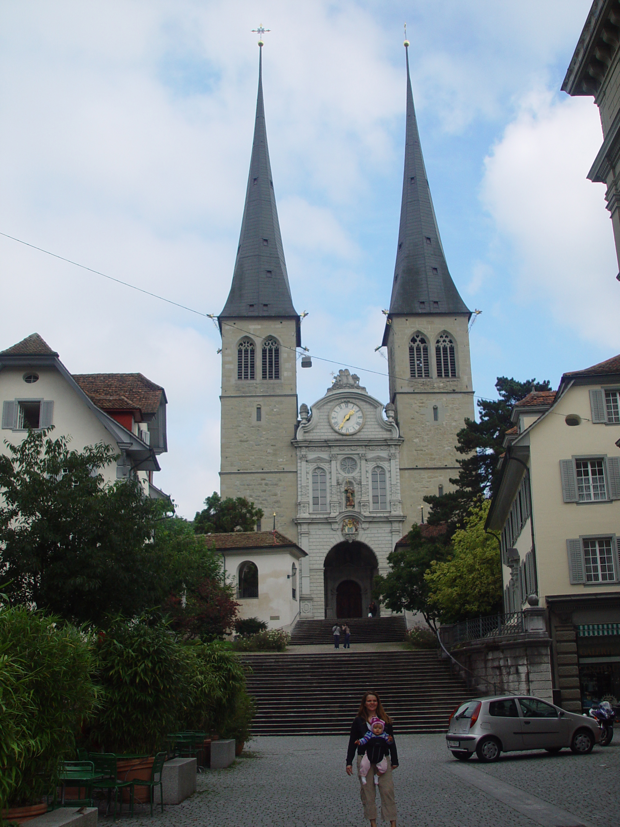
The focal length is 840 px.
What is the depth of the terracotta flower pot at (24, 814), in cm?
670.7
